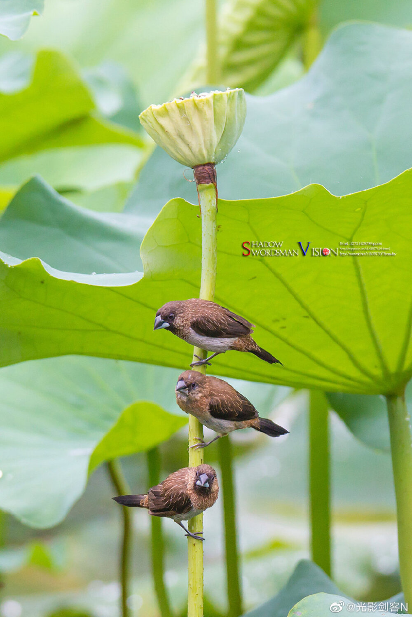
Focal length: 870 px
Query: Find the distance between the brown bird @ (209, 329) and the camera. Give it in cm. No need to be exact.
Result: 69 cm
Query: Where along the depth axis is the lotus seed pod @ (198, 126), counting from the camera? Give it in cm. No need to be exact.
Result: 67 cm
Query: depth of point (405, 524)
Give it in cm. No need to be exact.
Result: 100 cm
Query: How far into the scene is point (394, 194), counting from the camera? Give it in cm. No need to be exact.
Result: 91 cm
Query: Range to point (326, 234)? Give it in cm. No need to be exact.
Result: 96 cm
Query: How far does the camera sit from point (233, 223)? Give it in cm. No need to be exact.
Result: 91 cm
